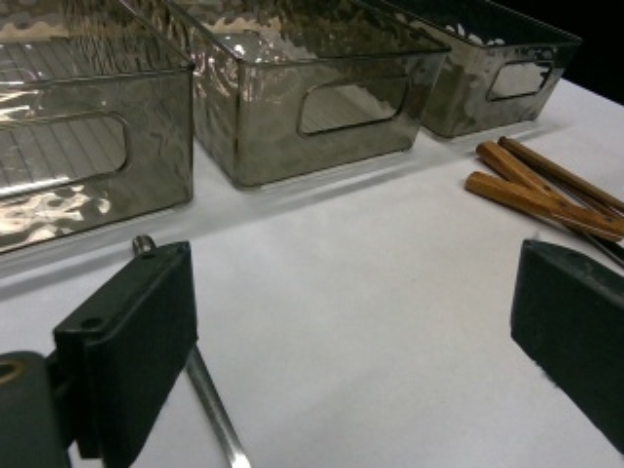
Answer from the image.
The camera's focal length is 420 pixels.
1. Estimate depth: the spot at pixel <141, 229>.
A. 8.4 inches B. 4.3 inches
A
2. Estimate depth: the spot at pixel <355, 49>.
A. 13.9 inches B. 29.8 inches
A
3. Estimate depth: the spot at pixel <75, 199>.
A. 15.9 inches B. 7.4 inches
B
